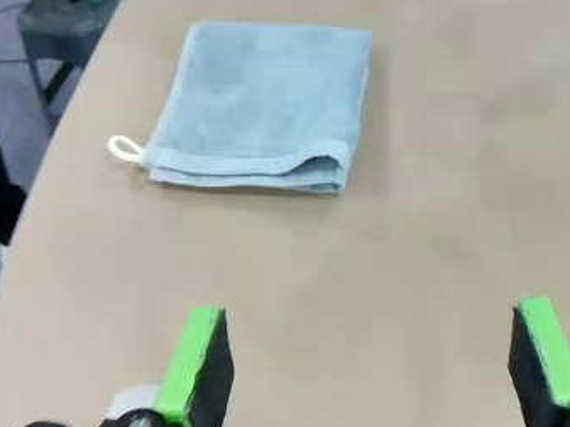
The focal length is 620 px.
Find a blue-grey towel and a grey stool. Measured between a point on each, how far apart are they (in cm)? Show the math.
Blue-grey towel: pixel (261, 110), depth ~ 52.0 cm
Grey stool: pixel (61, 29), depth ~ 127.2 cm
Gap across the image ~ 66.6 cm
Depth gap = 127.2 - 52.0 = 75.2 cm
Total distance = sqrt(gap across the image**2 + depth gap**2) = sqrt(66.6**2 + 75.2**2) = 100.5 cm
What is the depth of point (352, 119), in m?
0.513
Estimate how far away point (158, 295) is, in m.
0.421
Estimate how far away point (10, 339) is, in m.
0.391
